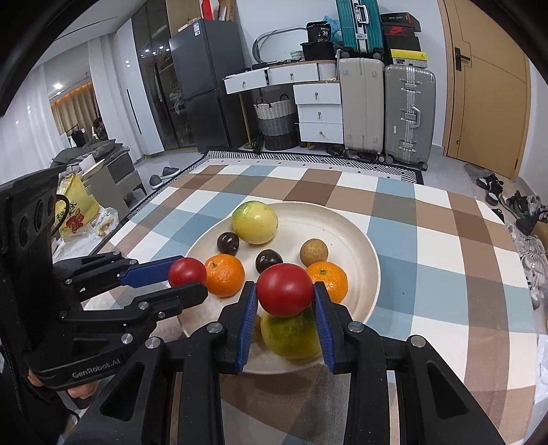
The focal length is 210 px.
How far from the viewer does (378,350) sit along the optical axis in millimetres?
62

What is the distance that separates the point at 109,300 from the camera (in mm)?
229

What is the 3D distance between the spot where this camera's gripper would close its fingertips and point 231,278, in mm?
88

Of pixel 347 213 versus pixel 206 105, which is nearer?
pixel 347 213

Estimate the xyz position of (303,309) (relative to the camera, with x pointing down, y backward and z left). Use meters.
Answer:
(0.044, -0.121, -0.012)

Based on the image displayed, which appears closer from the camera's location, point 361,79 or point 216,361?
point 216,361

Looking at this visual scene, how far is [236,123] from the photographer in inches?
73.28

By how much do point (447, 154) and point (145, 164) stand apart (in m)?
3.957

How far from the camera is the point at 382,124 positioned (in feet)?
4.136

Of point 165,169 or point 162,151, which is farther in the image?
point 162,151

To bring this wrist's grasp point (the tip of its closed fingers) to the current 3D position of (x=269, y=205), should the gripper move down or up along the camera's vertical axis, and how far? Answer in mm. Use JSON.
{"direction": "up", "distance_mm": 79}

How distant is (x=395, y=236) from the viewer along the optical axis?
0.245m

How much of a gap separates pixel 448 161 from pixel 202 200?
2.074m

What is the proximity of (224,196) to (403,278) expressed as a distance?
0.326m

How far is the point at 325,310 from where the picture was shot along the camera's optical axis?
9.2cm

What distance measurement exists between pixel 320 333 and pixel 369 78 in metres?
1.590

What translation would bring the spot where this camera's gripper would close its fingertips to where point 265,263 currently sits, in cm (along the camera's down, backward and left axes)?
(-0.9, -8.3, 1.9)

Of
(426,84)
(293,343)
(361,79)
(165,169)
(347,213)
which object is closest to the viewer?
(293,343)

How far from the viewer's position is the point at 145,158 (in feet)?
9.675

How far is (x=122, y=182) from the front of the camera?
4.512 feet

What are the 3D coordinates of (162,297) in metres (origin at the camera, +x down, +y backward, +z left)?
(0.039, -0.116, 0.079)

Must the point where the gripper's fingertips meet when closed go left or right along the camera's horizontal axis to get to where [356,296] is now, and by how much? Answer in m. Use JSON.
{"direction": "right", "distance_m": 0.069}

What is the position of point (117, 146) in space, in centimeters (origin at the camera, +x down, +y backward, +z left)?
(-80.1, -129.2, 147.3)

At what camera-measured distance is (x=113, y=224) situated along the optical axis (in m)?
0.532

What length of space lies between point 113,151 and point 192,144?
3.965ft

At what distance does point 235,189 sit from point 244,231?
0.185 m

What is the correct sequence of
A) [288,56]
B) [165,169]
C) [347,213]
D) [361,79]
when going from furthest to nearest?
[165,169], [288,56], [361,79], [347,213]
